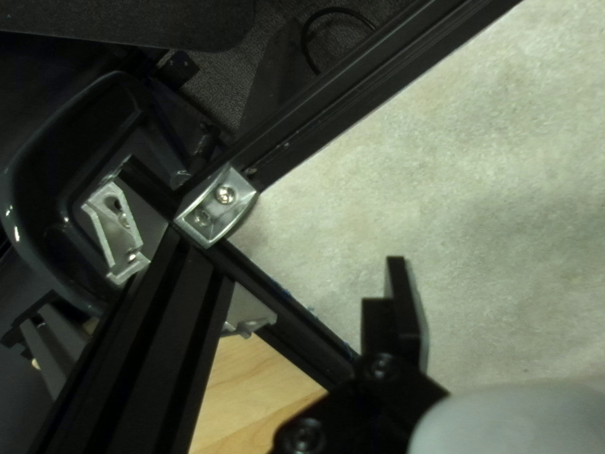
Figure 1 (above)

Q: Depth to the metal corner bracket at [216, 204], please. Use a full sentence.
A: By my estimate, the metal corner bracket at [216, 204] is 22.6 centimeters from the camera.
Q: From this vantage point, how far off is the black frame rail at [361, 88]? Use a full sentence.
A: The black frame rail at [361, 88] is at a depth of 20.4 centimeters.
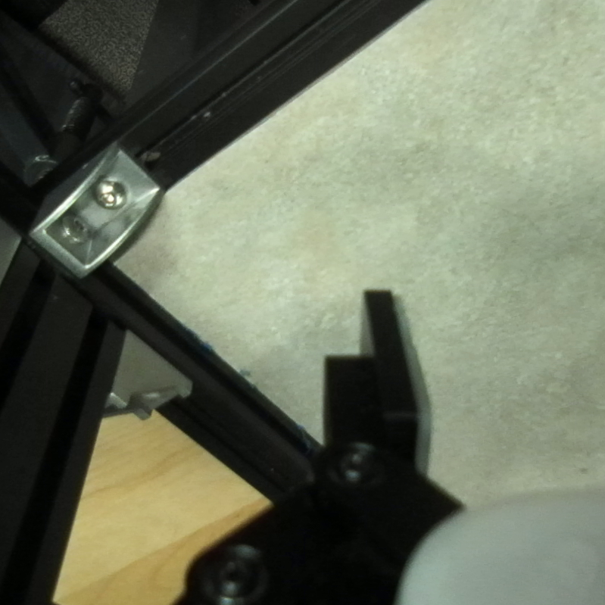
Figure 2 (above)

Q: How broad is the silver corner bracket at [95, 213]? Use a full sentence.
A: A gripper closing on the silver corner bracket at [95, 213] needs an opening of about 2.0 centimeters.
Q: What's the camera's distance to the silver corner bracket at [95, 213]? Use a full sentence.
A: The camera depth at the silver corner bracket at [95, 213] is 22.6 centimeters.
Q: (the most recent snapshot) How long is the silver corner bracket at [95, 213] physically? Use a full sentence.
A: The object referred to as the silver corner bracket at [95, 213] is roughly 3.5 centimeters long.
